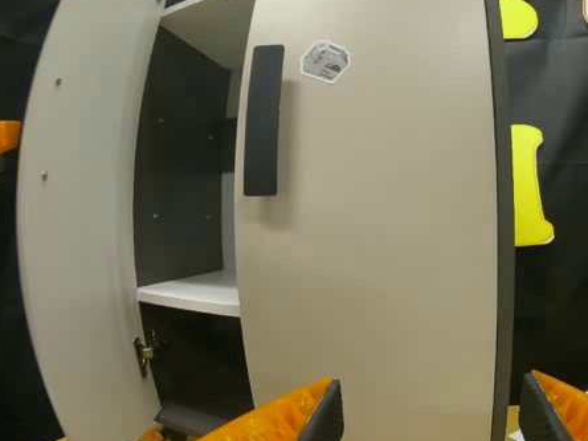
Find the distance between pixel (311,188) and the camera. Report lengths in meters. 0.315 meters, roughly.
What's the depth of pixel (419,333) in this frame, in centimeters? It's 29.9 centimeters away.
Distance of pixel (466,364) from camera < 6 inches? No
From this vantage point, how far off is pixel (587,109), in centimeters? The depth is 64.4 centimeters.
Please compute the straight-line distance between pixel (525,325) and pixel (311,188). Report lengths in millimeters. Roughly 681 millimeters in a straight line.
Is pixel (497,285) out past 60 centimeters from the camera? No
